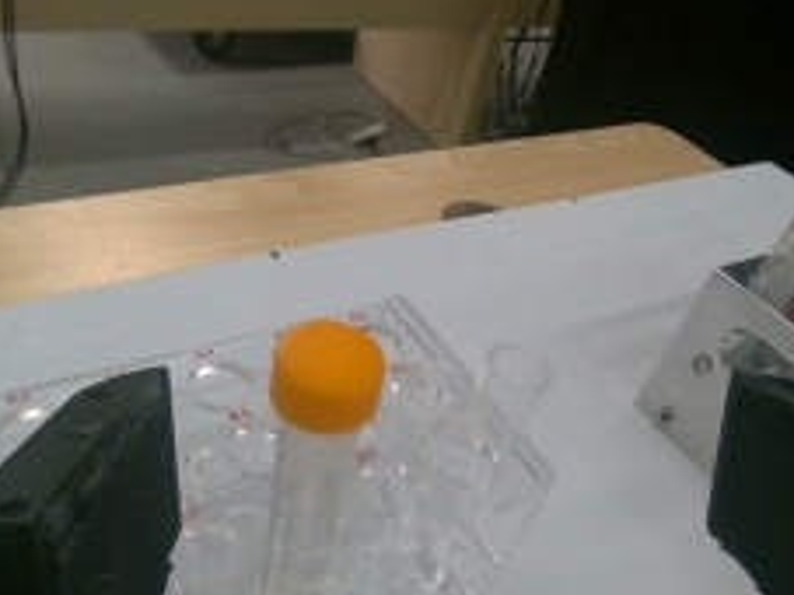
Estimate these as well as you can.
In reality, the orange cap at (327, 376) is 2.0 centimeters wide.
